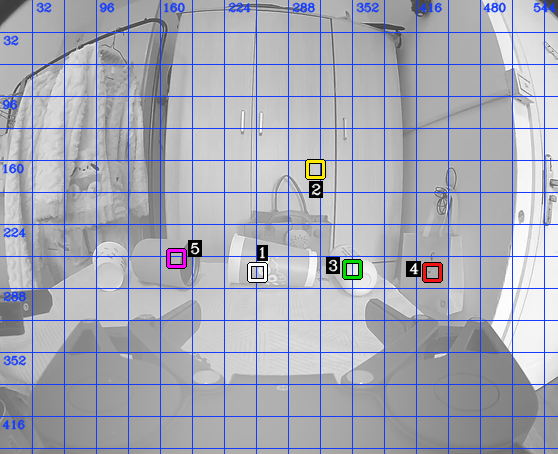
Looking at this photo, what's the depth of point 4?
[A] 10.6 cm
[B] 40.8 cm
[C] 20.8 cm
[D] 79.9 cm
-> [D] 79.9 cm
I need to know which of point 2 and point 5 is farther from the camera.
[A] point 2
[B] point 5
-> [A] point 2
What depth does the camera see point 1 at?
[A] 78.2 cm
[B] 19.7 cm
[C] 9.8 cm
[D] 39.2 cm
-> [D] 39.2 cm
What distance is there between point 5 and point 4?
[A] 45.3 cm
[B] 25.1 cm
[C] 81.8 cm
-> [C] 81.8 cm
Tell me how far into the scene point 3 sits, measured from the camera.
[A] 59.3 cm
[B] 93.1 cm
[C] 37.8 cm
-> [C] 37.8 cm
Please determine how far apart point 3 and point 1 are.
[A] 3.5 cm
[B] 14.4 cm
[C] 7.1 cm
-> [B] 14.4 cm
